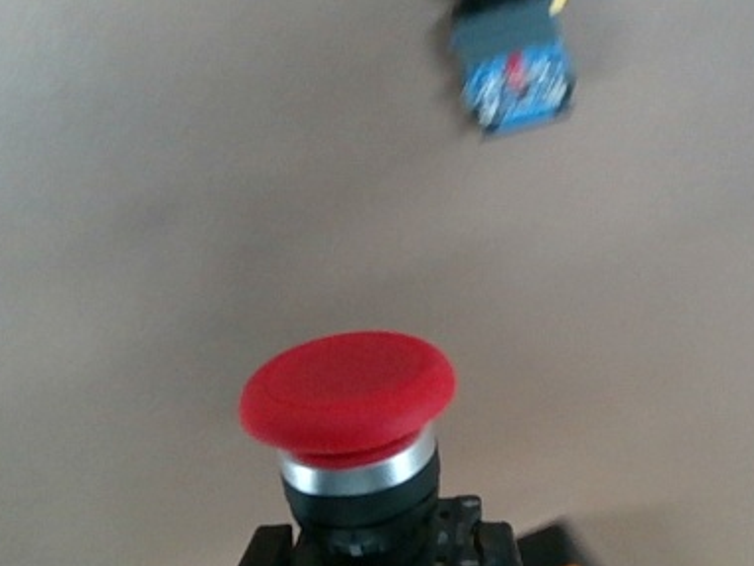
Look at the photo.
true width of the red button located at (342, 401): 4 centimeters
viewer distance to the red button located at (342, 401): 14 centimeters
